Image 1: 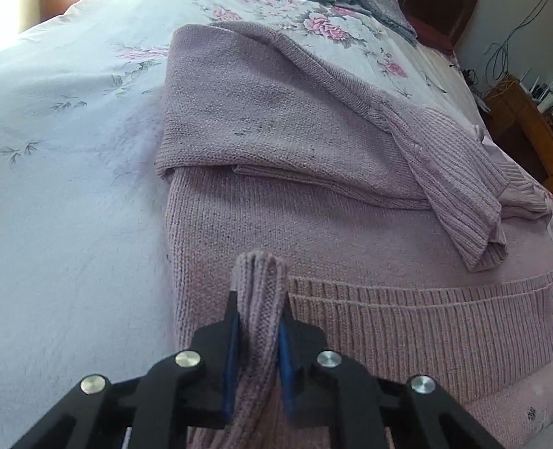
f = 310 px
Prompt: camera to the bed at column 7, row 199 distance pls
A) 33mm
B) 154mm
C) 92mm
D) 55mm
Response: B)

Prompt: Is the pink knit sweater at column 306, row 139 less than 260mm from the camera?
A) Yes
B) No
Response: A)

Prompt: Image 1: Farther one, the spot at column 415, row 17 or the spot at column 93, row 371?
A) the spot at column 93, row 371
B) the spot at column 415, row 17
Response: B)

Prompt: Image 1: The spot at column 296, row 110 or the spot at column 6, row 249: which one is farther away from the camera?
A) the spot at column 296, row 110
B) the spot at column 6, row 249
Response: A)

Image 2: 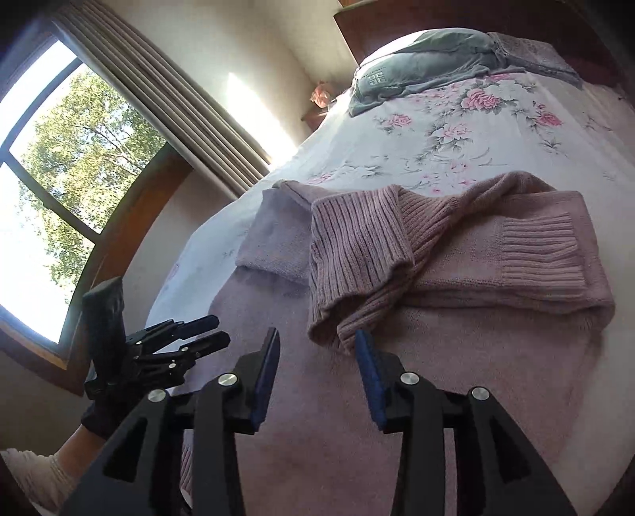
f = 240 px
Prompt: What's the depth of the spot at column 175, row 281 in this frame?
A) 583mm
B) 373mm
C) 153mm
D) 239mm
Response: A)

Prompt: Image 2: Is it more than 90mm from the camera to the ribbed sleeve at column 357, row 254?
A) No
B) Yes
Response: B)

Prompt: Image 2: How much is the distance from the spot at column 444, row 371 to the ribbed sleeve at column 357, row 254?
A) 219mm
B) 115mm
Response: B)

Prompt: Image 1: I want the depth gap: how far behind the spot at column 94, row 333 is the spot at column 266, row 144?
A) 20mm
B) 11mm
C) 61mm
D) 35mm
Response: C)

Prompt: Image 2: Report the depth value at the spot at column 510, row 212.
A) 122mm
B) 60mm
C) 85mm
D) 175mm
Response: D)

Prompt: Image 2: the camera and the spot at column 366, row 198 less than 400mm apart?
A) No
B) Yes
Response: B)

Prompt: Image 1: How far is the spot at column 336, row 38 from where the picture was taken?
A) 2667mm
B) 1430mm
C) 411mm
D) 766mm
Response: D)

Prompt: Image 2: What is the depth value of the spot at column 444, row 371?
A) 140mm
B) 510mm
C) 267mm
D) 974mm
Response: A)

